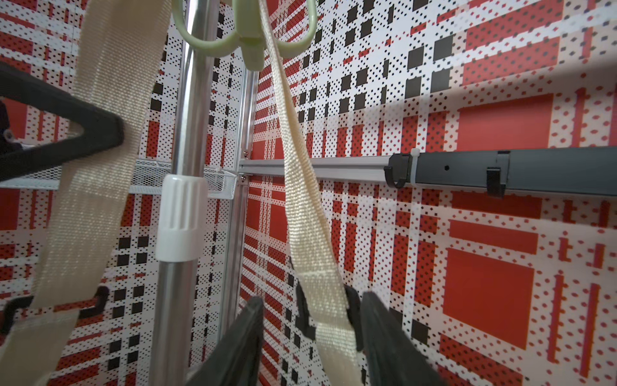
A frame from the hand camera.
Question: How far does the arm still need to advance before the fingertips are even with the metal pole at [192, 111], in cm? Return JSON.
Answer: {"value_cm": 8.8}

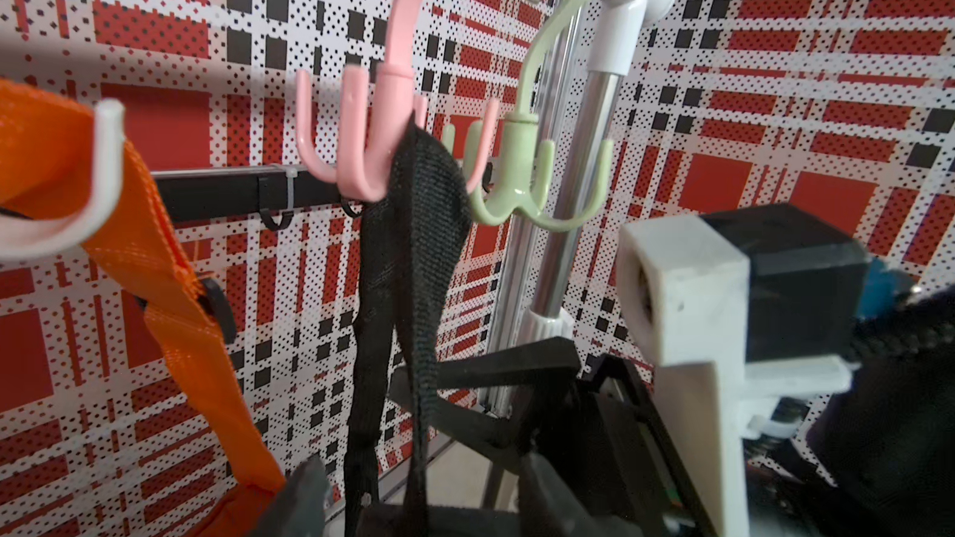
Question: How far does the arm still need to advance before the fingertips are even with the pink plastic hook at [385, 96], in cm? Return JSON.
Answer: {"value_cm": 6.4}

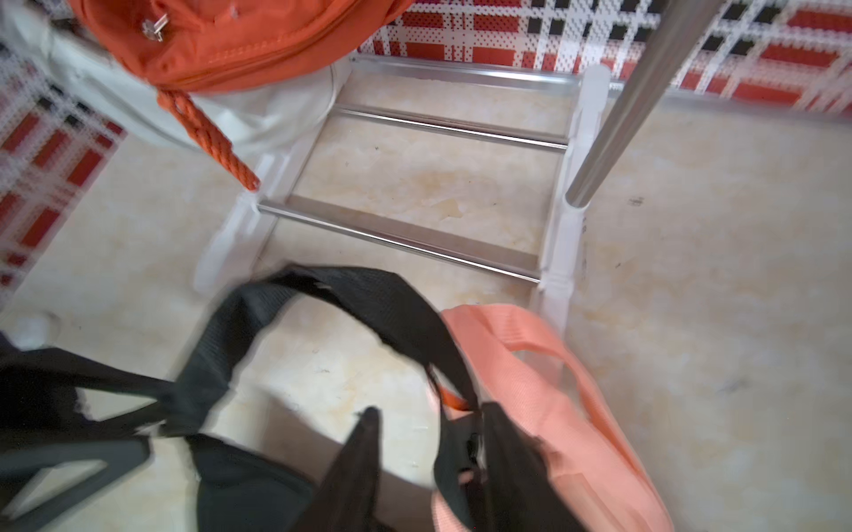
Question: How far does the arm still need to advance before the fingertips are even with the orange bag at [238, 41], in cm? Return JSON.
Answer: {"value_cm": 15.6}

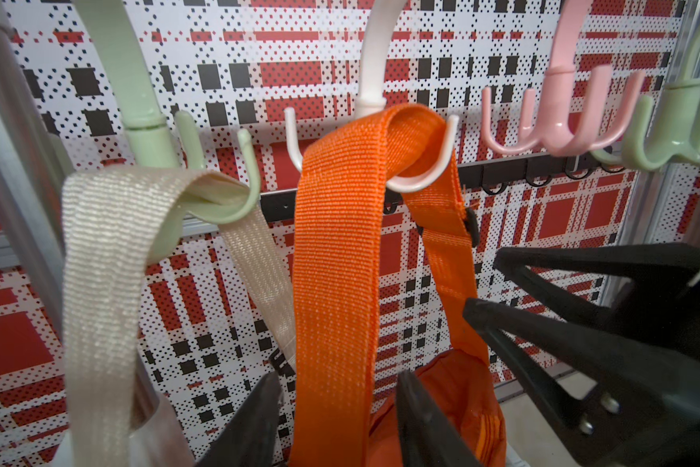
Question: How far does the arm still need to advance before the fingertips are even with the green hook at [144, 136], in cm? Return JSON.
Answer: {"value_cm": 4.1}

